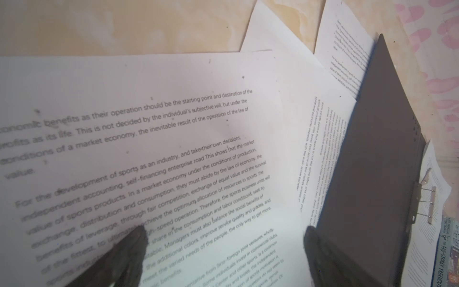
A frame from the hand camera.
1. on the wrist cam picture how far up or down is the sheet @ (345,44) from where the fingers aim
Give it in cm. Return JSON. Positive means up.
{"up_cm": 10.1}
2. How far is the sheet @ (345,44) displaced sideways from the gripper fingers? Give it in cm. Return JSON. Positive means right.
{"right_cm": 15.6}
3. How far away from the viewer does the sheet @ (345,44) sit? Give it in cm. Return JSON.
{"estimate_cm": 20.2}
